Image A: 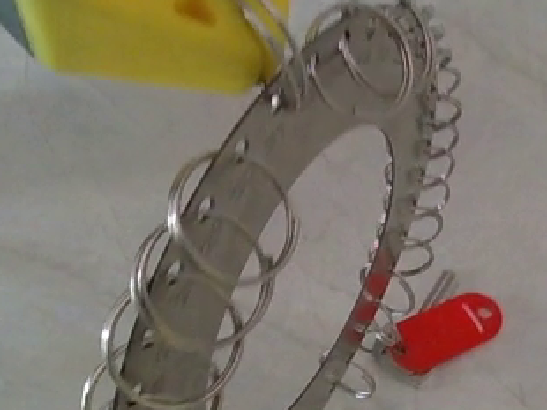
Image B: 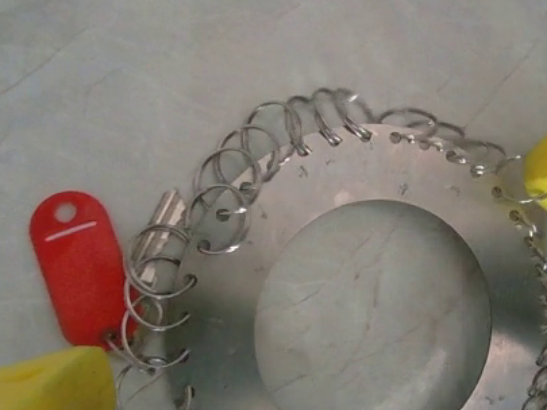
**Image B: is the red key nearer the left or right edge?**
Left.

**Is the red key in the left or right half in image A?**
Right.

